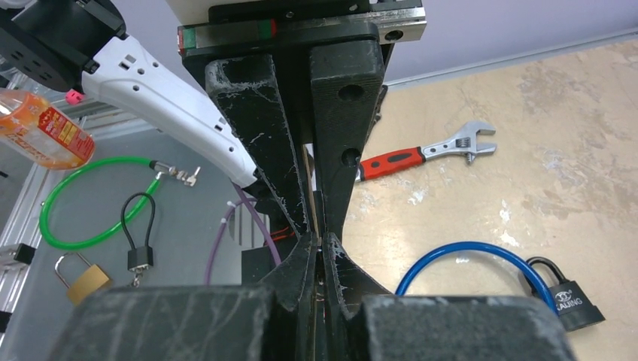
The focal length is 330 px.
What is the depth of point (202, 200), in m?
0.557
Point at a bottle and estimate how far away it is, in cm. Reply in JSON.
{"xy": [42, 127], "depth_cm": 55.6}
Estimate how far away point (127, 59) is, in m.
0.322
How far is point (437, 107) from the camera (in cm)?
58.3
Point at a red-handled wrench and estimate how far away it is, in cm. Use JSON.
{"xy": [420, 154], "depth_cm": 52.1}
